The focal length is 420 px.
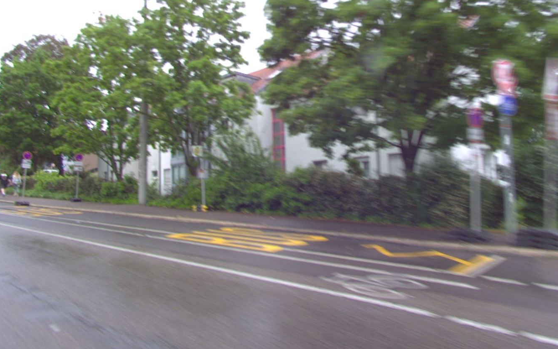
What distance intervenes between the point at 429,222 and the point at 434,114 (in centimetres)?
340

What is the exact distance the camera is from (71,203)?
23.8 m

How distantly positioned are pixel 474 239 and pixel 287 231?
15.0 feet

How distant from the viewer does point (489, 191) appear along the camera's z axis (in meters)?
11.0

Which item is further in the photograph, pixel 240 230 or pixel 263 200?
pixel 263 200

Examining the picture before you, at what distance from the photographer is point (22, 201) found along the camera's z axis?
25.8 metres

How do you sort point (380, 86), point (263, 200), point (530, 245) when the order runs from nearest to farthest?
point (530, 245), point (380, 86), point (263, 200)

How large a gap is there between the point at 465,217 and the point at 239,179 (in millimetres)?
8254

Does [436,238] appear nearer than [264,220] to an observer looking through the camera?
Yes

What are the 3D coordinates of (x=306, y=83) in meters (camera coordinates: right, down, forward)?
(0.72, -2.22, 10.44)

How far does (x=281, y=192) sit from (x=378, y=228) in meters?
4.52

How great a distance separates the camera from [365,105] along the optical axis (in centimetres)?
907

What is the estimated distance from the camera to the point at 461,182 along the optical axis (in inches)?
402

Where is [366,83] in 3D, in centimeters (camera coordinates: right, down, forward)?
(196, -197, 918)

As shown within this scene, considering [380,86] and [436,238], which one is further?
[380,86]

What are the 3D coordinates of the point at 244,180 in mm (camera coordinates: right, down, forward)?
(-1284, 218, 15697)

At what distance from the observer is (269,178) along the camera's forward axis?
599 inches

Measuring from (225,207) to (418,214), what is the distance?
7.75 m

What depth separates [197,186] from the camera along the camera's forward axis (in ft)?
59.7

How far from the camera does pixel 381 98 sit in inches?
364

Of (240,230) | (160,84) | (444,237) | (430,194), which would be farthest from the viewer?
(160,84)

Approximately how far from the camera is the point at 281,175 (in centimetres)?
1426

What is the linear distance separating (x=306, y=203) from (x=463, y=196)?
4922 millimetres
